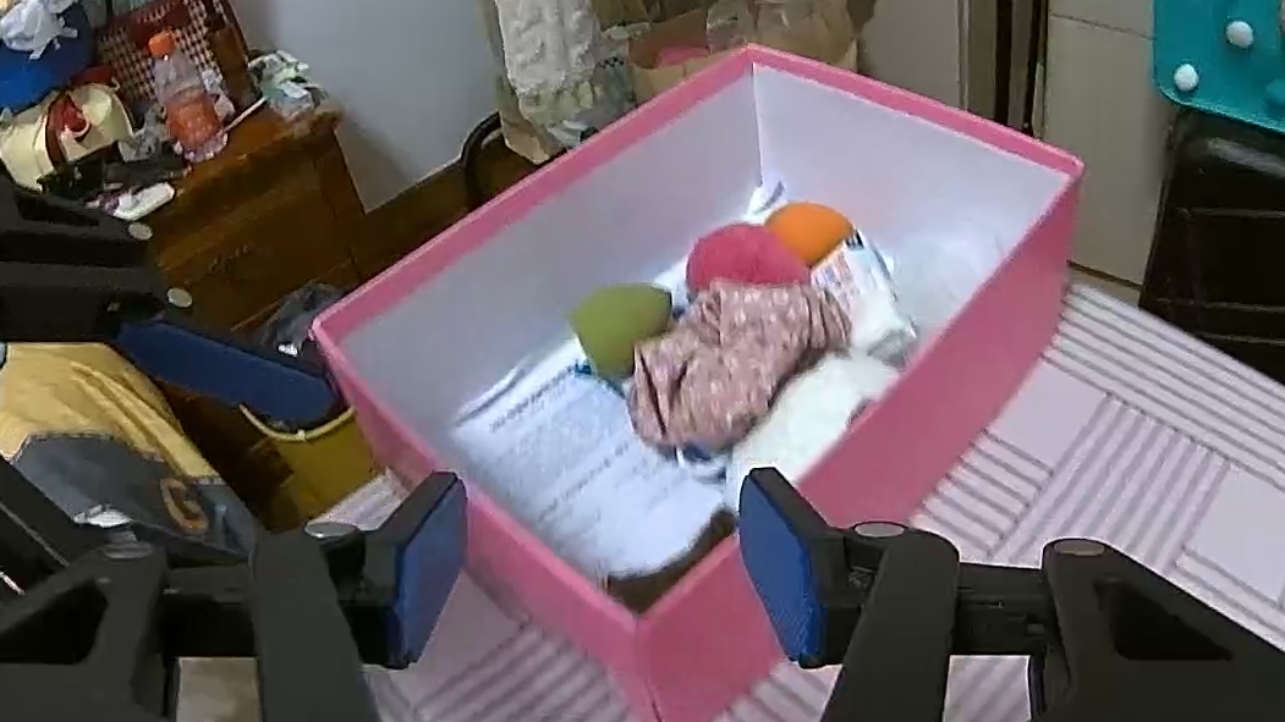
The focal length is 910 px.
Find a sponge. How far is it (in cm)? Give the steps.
Location: (622, 315)
Edge pixels: (588, 359), (648, 284)
Apparent size = sqrt((648 - 588)^2 + (359 - 284)^2) = 96 px
Physical size ≈ 4.4 cm
Distance = focal length * physical size / apparent size = 910 * 4.4 / 96 = 41.7 cm
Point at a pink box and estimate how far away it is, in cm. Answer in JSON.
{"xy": [432, 331], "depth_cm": 40.5}
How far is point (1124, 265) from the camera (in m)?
1.097
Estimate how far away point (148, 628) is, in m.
0.080
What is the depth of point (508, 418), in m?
0.443
